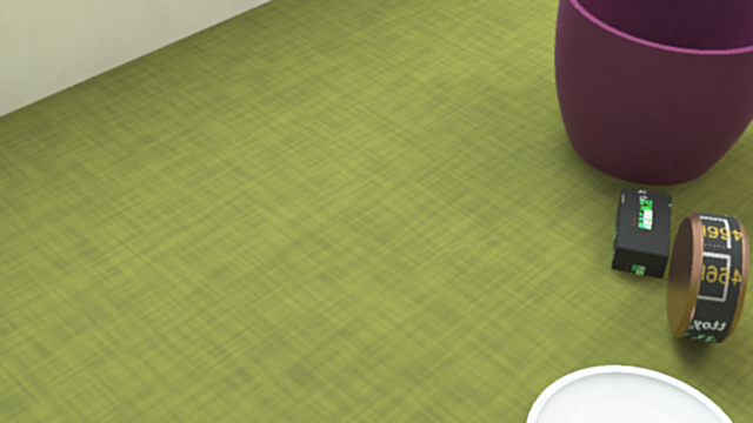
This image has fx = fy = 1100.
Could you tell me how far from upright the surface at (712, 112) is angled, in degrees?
5
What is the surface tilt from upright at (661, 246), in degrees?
90
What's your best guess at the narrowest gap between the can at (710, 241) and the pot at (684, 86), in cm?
8.9
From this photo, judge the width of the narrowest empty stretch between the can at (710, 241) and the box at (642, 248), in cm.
0.5
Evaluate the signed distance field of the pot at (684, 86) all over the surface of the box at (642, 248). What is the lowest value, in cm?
2.7
